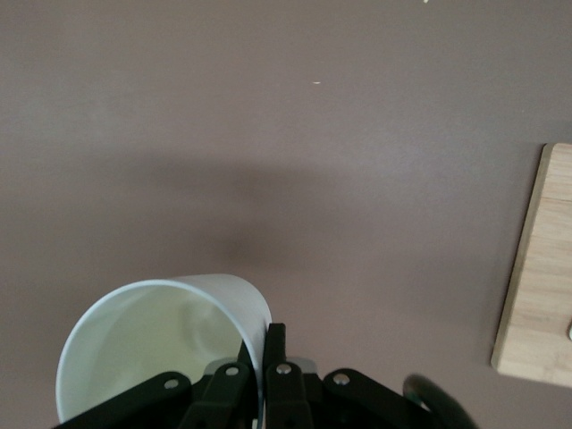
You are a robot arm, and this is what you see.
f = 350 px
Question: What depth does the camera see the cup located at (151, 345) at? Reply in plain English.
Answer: The cup located at (151, 345) lies at roughly 172 mm from the camera.

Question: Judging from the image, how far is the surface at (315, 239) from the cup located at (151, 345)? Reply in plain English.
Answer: The distance from the surface at (315, 239) to the cup located at (151, 345) is 220 mm.

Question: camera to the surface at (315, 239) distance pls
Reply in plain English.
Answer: The distance from the camera to the surface at (315, 239) comes out to 365 mm.

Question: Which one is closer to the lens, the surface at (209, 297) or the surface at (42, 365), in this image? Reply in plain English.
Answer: The nearer to the camera, of the surface at (209, 297) and the surface at (42, 365), is the surface at (209, 297).

